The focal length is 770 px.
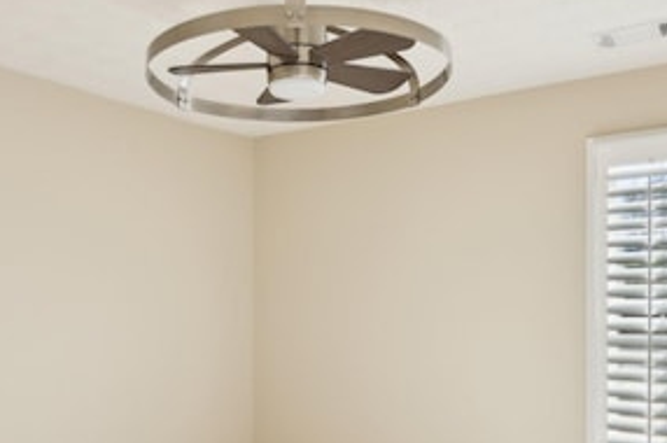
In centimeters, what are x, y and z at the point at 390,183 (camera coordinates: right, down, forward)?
(32, -21, 460)

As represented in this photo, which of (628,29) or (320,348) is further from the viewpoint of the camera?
(320,348)

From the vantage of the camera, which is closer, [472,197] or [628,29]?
[628,29]

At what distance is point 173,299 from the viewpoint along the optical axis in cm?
451

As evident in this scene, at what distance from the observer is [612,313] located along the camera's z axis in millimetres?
3776

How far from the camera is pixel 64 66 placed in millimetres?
3624

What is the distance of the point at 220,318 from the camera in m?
4.87

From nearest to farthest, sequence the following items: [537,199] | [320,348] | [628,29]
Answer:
[628,29]
[537,199]
[320,348]

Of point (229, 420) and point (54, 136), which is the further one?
point (229, 420)

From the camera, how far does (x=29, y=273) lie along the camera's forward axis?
3656mm

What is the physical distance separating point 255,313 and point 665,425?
2602 mm

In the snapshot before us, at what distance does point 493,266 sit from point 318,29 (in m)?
2.26

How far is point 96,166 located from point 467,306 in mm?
2144

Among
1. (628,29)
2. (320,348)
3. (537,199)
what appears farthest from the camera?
(320,348)

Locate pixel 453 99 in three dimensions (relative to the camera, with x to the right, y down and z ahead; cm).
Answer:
(64, -64, 432)

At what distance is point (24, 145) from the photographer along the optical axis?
12.1ft

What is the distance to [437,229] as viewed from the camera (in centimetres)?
440

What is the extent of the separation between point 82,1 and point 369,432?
115 inches

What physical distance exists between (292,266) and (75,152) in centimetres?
162

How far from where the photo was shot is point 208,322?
4.77 meters

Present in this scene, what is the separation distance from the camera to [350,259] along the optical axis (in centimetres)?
473

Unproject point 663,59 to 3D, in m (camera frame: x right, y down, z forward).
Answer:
(1.49, -0.72, 3.74)

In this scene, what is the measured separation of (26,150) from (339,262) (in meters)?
1.96
